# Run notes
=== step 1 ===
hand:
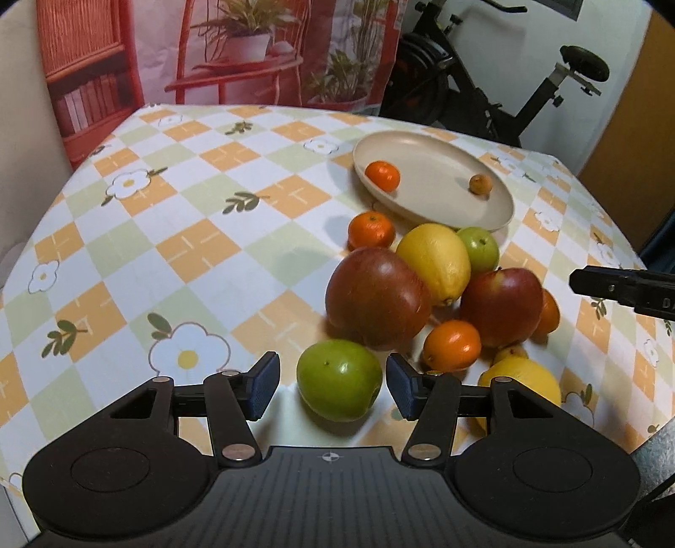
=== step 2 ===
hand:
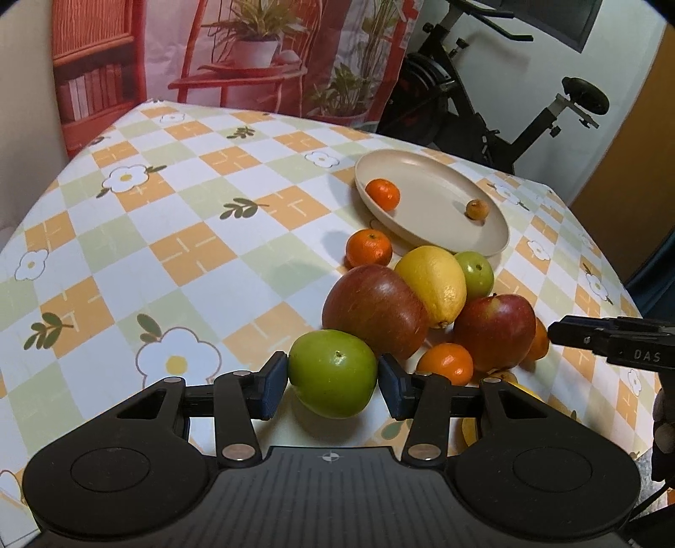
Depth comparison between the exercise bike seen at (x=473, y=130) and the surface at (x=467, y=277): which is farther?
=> the exercise bike seen at (x=473, y=130)
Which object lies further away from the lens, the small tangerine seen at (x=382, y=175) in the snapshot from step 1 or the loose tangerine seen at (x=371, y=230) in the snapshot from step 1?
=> the small tangerine
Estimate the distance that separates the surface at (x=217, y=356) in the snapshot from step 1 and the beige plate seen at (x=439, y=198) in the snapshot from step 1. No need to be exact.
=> approx. 280 mm
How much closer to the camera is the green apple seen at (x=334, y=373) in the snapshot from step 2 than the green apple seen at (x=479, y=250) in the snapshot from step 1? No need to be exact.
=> 102 mm
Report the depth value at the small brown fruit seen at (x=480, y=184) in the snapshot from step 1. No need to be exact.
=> approx. 340 mm
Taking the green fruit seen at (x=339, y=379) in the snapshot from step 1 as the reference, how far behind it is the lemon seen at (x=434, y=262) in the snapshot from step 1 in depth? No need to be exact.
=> approx. 55 mm
